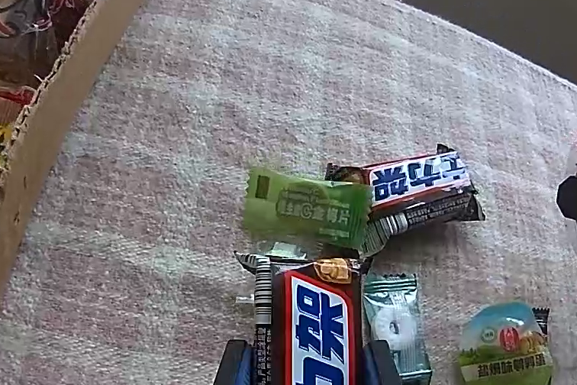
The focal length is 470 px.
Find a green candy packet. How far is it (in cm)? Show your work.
Pixel: (306, 208)
Endpoints: (244, 200), (368, 220)
Size in the image = sqrt((368 - 244)^2 + (220 - 200)^2) = 126 px
Real size ≈ 4.8 cm
Depth = focal length * real size / size in the image = 470 * 4.8 / 126 = 17.9 cm
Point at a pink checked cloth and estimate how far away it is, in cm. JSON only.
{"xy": [287, 55], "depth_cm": 22.0}
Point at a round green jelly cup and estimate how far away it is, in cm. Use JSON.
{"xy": [508, 368], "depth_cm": 17.6}
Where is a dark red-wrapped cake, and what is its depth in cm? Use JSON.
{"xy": [43, 17], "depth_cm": 13.8}
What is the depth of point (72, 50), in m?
0.11
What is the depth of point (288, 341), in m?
0.11
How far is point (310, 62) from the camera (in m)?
0.22
